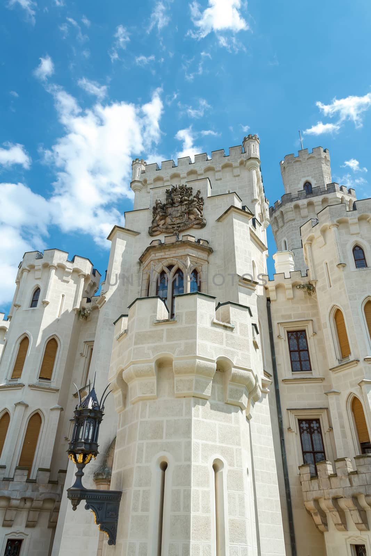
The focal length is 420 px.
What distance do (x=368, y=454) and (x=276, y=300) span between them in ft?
26.7

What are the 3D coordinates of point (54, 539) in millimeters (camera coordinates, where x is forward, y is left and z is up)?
(14945, 4635, -9265)

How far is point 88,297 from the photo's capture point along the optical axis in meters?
22.9

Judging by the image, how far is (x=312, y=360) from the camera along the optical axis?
1766 cm

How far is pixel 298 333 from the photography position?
18.7m

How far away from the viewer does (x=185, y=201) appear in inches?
766

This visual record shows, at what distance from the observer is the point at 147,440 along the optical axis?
763cm

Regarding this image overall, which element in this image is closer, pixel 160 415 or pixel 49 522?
pixel 160 415

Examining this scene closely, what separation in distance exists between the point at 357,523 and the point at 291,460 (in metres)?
3.32

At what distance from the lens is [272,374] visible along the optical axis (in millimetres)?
17344

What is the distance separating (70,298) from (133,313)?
13.8 metres

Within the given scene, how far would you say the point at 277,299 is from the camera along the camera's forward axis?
19484 millimetres

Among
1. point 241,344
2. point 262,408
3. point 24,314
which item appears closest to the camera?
point 241,344

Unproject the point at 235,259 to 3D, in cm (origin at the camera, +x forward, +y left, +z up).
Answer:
(1659, -195, 73)

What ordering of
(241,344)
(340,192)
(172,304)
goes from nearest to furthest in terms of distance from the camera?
1. (241,344)
2. (172,304)
3. (340,192)

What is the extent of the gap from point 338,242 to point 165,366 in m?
12.3

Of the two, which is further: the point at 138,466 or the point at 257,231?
the point at 257,231

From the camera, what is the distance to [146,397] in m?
8.00

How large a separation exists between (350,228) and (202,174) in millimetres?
8655

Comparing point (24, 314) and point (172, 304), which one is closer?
point (172, 304)

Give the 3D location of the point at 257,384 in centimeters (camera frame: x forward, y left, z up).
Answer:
(907, -154, -229)

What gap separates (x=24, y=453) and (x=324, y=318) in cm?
1386

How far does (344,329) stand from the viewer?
54.3 feet
